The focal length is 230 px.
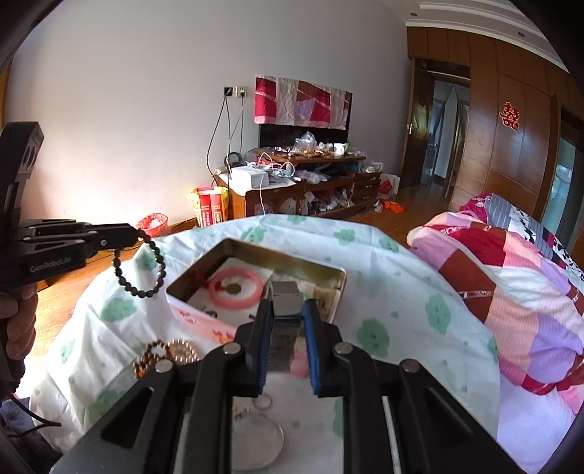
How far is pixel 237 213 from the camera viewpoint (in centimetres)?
140.9

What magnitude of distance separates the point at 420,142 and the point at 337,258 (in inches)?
141.19

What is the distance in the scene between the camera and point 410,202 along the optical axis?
2.517 meters

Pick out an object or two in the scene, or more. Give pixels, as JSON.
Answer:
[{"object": "dark round-bead bracelet", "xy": [141, 264]}]

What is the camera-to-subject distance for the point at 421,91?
2174mm

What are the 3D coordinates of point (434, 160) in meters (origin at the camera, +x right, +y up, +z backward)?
(2.986, 1.754, -3.499)

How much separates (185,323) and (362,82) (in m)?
2.499

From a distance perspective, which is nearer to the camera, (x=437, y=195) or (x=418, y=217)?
(x=418, y=217)

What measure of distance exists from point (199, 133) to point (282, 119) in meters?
0.588

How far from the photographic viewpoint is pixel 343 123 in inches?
67.20

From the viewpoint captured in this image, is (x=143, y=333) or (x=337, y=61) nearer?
(x=143, y=333)

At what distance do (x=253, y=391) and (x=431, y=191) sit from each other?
424.8 centimetres

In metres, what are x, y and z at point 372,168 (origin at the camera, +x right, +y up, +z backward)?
(0.771, 0.699, -1.772)

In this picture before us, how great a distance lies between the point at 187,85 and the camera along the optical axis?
1063 mm

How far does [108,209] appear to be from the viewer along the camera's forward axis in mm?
1153

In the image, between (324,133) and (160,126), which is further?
(324,133)

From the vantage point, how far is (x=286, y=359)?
0.128 m

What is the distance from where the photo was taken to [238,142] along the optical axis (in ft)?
4.825
